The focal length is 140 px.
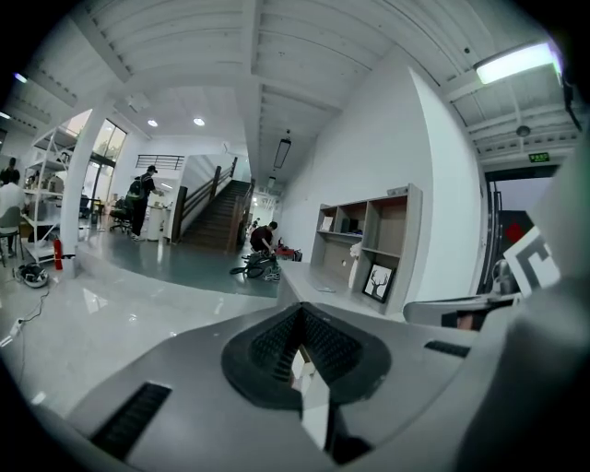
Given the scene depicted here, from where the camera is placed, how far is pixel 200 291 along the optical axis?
1214 mm

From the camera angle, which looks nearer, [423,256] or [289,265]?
[423,256]

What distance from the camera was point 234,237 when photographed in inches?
117.08

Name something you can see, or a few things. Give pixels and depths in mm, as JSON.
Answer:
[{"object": "desk", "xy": [309, 293], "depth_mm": 680}]

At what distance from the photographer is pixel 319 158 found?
2028 millimetres

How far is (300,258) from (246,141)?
2578 mm

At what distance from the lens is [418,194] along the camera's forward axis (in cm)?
51.9

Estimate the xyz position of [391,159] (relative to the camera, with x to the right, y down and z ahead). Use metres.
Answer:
(0.610, -0.496, 0.733)

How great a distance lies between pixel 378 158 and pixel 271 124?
224.0 cm

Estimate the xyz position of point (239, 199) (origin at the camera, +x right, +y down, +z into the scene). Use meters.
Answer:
(-1.292, -0.801, 2.923)

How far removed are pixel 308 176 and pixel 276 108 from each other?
4.199 feet

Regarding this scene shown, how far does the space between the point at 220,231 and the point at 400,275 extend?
374.0cm

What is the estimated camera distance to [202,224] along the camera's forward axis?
3.308 m

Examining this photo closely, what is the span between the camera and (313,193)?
2.041m

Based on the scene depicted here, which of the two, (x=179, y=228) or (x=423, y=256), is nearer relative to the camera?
(x=423, y=256)

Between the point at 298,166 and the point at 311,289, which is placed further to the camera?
the point at 298,166

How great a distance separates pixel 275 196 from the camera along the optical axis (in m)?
4.353

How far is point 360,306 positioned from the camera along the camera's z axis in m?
0.591
